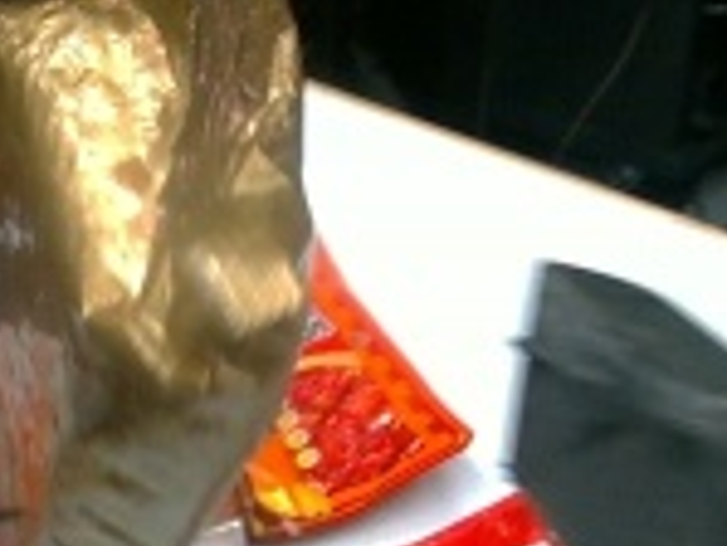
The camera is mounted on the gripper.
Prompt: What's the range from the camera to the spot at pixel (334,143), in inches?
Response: 25.2 in

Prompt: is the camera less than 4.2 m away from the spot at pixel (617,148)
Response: Yes

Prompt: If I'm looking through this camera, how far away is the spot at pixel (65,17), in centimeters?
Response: 12.0 cm

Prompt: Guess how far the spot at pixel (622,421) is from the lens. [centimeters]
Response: 8.6 cm

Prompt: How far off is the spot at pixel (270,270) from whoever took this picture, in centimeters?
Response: 10.1 cm

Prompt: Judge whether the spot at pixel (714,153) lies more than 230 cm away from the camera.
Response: No

